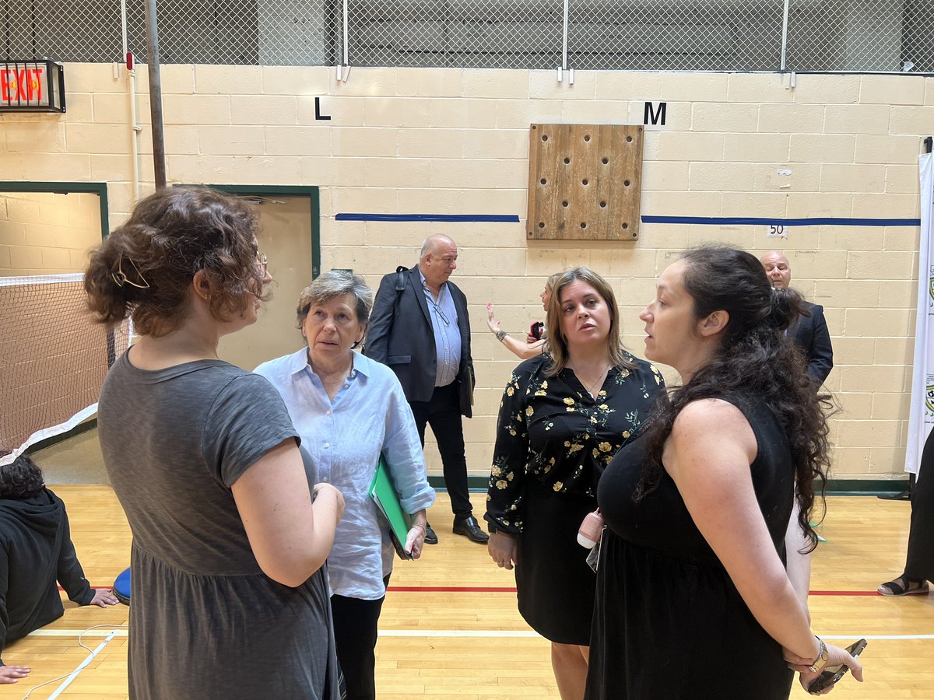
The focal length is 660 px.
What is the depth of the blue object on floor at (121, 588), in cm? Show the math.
Edge pixels: (126, 568), (126, 605)
Actual size ~ 18.0 cm
Size in the image = 605 - 568 = 37 px
Distance = focal length * actual size / size in the image = 660 * 18.0 / 37 = 321.1 cm
